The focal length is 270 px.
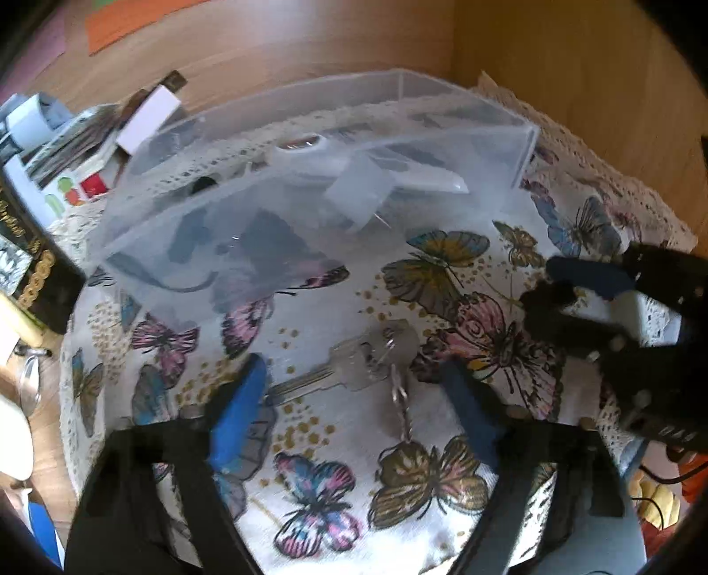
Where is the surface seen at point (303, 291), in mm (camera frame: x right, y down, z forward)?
(-27, 3, 145)

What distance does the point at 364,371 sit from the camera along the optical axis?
0.12 metres

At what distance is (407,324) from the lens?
132 millimetres

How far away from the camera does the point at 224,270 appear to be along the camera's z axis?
0.11m

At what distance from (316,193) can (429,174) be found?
60mm

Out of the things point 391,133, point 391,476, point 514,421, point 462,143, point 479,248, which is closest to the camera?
point 514,421

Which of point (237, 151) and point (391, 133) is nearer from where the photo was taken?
point (237, 151)

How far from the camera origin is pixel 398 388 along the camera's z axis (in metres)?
0.11

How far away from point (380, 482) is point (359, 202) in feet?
0.41

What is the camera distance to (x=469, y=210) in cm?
17.4

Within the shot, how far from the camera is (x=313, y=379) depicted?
117 mm

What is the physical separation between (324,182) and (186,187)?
18.7cm

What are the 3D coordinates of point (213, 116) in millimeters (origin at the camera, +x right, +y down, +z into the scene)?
(-118, -141, 171)

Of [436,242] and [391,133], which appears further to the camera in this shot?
[391,133]

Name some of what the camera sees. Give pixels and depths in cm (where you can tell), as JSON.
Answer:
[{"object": "butterfly tablecloth", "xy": [318, 496], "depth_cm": 8.6}, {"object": "clear plastic box", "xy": [309, 186]}]

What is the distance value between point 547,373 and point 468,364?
0.05m

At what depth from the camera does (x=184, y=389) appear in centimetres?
11.1

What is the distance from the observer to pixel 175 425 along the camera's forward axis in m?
0.06
